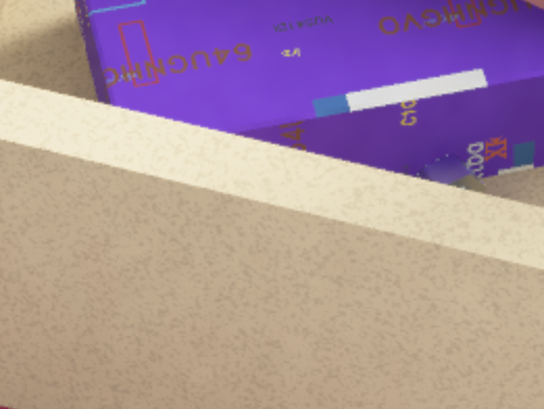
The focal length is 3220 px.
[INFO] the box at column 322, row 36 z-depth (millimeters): 624
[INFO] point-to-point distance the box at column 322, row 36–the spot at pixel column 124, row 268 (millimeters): 84
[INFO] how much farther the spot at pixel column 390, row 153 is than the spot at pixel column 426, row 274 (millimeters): 89
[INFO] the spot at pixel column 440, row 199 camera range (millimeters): 533
